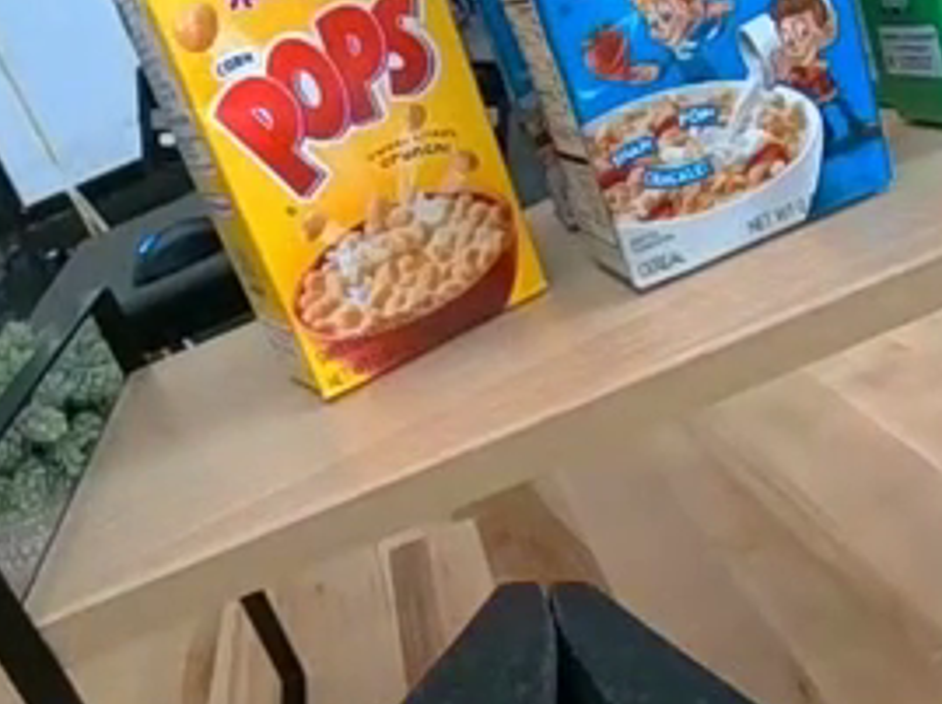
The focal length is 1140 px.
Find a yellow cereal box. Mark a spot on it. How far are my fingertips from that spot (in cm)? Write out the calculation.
Where the fingertips would meet: at (555, 627), depth ≈ 10.9 cm
Yellow cereal box: at (281, 5), depth ≈ 27.6 cm
Ahead = object depth − fingertip depth = 27.6 − 10.9 = 16.7 cm
Right of the fingertips ≈ -5.0 cm
Down from the fingertips ≈ -12.3 cm
Straight-line distance = √(ahead² + right² + down²) = √(16.7² + (-5.0)² + (-12.3)²) = 21.3 cm
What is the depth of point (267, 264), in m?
0.29
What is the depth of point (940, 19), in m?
0.29
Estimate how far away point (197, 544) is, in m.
0.25
